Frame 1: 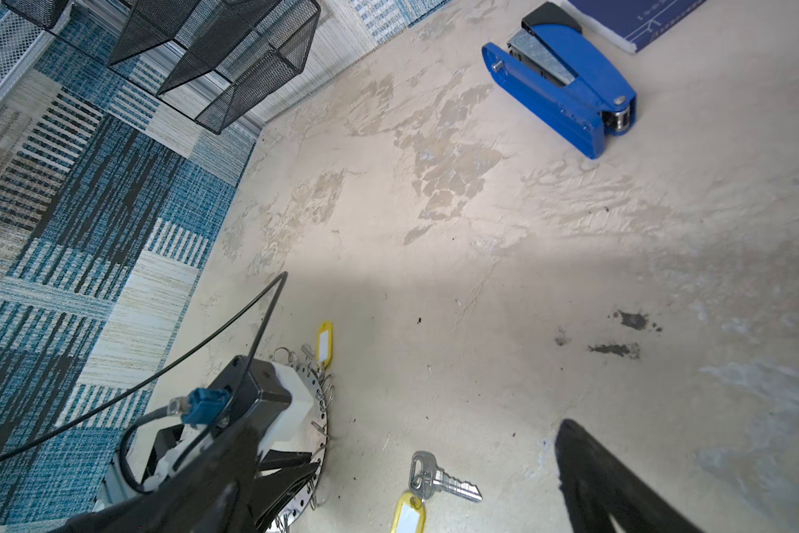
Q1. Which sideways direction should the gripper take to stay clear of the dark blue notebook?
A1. Left.

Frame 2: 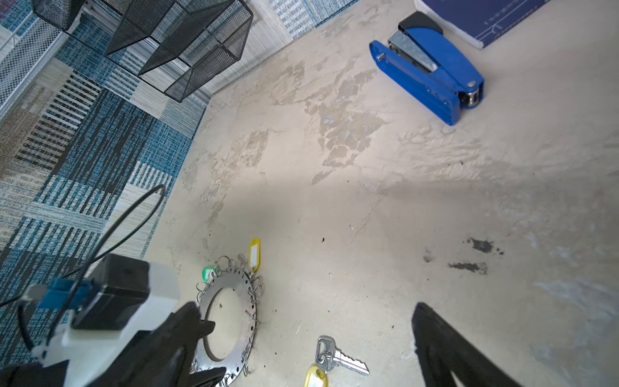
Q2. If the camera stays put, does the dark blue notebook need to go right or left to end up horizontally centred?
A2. Left.

